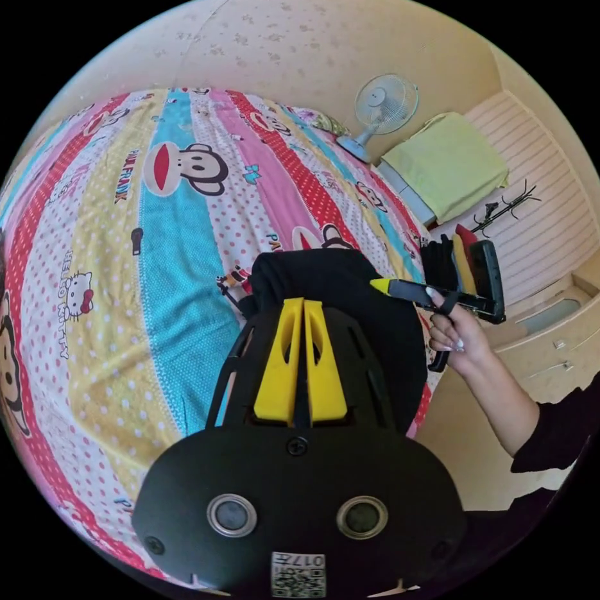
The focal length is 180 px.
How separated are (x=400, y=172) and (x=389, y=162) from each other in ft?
0.668

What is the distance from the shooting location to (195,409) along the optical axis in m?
0.154

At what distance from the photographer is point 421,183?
149.9 centimetres

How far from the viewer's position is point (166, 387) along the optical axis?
14.9cm

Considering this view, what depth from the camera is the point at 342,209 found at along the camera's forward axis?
0.498 m

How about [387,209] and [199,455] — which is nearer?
[199,455]

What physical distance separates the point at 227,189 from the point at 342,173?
612mm

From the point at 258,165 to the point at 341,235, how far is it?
290mm

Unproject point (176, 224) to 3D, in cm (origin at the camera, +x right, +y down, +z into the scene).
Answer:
(-19.1, -11.6, 22.8)

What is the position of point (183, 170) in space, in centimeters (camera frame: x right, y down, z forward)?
(-23.1, -25.8, 26.2)

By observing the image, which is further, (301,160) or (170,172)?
(301,160)

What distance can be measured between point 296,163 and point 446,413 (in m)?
1.786

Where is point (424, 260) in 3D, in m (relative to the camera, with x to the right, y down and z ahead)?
(0.582, -0.188, 0.719)

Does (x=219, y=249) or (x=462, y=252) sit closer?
(x=219, y=249)

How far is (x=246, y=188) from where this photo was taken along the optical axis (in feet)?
1.110

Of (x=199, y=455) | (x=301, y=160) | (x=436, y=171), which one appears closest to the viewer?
(x=199, y=455)

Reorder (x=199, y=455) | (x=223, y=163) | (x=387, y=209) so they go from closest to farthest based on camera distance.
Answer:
1. (x=199, y=455)
2. (x=223, y=163)
3. (x=387, y=209)

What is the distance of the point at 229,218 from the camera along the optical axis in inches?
11.34

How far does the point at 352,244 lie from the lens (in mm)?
451

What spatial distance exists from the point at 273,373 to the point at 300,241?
1.074ft

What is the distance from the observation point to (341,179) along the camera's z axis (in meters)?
0.622

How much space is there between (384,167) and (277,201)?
2239 millimetres

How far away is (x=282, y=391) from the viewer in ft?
0.221
